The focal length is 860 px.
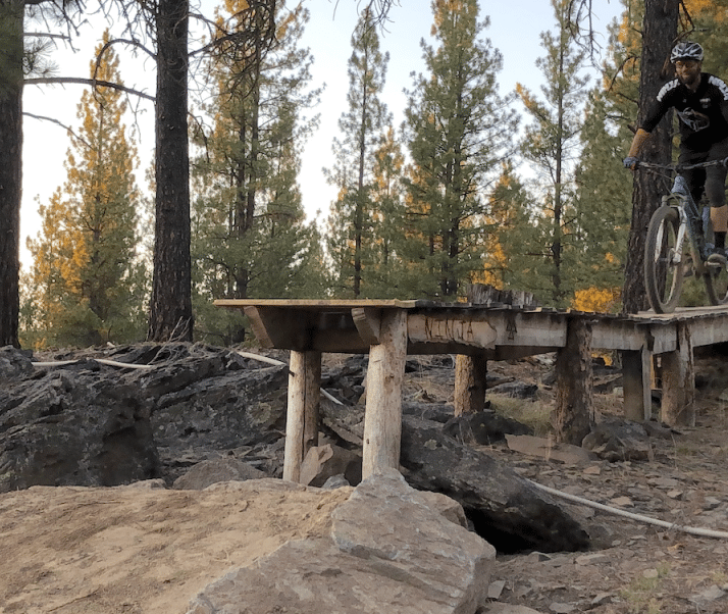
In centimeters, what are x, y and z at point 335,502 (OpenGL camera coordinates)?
(-11, -76, -333)

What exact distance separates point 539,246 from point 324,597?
2290cm

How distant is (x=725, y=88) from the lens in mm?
6924

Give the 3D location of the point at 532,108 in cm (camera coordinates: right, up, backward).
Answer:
(510, 599, -2588)

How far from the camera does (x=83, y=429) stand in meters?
4.88

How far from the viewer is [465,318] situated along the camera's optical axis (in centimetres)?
507

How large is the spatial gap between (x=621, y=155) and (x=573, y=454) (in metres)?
15.1

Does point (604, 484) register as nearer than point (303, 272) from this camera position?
Yes

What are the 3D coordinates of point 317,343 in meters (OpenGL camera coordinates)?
(-0.29, -0.23, -5.41)

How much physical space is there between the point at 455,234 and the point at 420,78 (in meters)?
4.44

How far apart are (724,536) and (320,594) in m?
2.27

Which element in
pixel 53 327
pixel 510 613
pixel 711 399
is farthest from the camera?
pixel 53 327

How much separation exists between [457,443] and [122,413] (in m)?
1.97

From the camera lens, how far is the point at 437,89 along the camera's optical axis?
23.6 meters

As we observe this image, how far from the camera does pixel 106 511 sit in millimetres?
3540

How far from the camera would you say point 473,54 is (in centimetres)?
2373

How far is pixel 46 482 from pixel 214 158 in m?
19.2

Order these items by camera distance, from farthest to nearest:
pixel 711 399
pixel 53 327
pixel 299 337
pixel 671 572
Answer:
pixel 53 327
pixel 711 399
pixel 299 337
pixel 671 572

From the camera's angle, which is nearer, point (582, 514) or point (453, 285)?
point (582, 514)

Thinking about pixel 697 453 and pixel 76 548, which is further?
pixel 697 453

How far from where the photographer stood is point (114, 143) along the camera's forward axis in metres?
23.9

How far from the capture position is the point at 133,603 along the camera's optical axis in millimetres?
2657

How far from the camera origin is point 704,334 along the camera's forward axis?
7.53 meters
